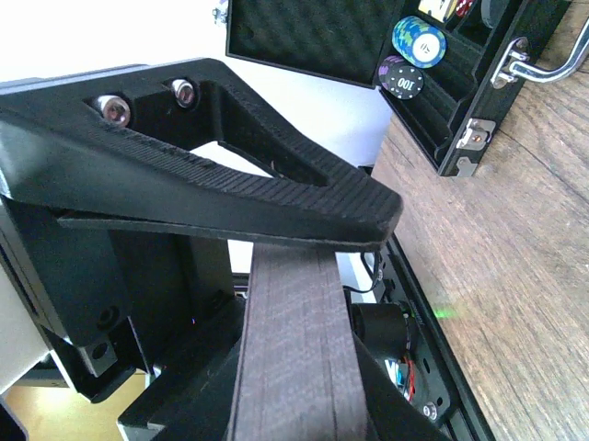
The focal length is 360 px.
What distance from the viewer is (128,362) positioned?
133 millimetres

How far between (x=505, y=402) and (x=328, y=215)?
292 millimetres

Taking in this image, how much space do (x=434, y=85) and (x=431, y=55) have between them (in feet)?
0.11

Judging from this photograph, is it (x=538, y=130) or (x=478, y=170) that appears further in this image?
(x=478, y=170)

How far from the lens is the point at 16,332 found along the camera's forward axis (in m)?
0.10

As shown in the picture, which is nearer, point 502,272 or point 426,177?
point 502,272

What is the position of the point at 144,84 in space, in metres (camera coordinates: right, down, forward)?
(-0.035, -0.033, 0.085)

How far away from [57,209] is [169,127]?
3.1 cm

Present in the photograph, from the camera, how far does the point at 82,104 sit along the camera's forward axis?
73 millimetres

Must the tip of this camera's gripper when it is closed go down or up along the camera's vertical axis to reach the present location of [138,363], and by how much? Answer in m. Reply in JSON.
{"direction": "down", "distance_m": 0.018}

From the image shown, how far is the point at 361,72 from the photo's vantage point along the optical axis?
474 mm

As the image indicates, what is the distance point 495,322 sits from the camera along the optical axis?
0.941 feet

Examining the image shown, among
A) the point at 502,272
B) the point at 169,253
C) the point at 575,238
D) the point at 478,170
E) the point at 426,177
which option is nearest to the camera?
the point at 169,253

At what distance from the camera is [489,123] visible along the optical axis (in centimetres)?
28.9

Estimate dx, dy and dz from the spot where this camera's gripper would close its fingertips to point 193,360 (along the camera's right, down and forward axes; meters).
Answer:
(-0.036, 0.015, 0.029)

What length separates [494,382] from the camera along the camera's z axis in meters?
0.28

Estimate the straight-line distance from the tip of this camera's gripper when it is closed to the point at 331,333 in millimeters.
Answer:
24

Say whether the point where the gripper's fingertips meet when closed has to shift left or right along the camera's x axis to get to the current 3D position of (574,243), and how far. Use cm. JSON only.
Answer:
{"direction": "right", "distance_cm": 17.7}

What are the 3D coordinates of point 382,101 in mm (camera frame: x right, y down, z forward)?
(139, -185, 555)

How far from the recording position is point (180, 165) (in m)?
0.07

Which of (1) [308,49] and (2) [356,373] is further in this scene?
(1) [308,49]

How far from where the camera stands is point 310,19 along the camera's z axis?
447 mm

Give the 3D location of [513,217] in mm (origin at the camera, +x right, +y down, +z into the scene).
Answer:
(171, -2, 276)

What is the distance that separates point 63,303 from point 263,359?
0.06m

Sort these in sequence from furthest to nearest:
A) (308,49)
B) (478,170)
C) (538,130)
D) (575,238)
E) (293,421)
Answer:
(308,49), (478,170), (538,130), (575,238), (293,421)

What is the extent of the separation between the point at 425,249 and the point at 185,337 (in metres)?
0.32

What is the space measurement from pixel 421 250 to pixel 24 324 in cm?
37.7
